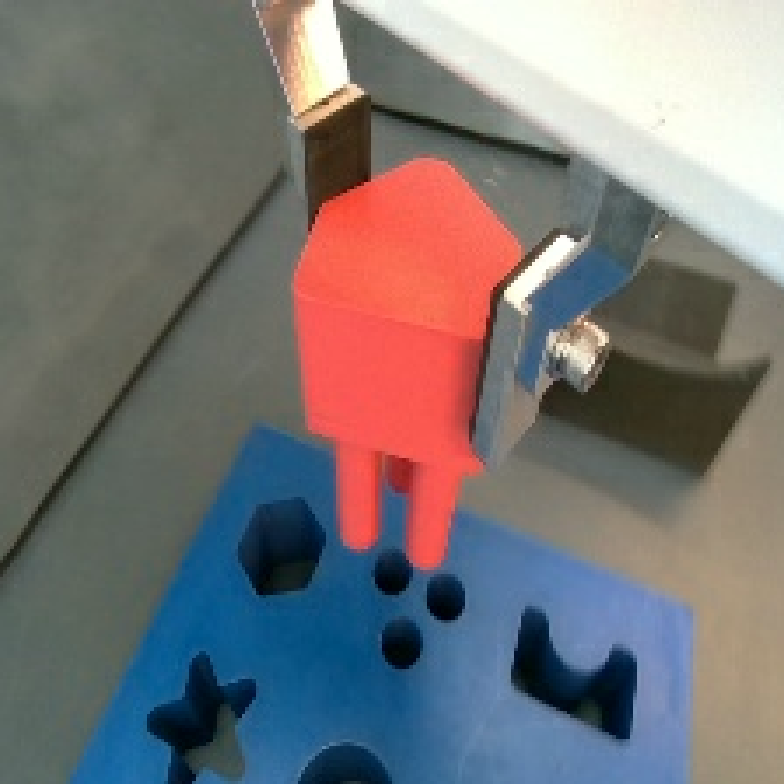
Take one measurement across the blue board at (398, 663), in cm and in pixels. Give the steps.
Actual size ≈ 24.2 cm
Edges: (134, 663), (691, 663)
Size in pixels = 691 - 134 = 557 px
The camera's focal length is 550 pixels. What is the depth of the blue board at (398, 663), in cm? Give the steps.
Depth = focal length * actual size / size in pixels = 550 * 24.2 / 557 = 23.9 cm
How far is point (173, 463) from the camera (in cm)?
34.9
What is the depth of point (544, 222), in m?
0.456
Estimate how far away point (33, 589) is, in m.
0.310
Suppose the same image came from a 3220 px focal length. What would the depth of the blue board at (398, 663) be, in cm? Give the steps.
Depth = focal length * actual size / size in pixels = 3220 * 24.2 / 557 = 139.9 cm
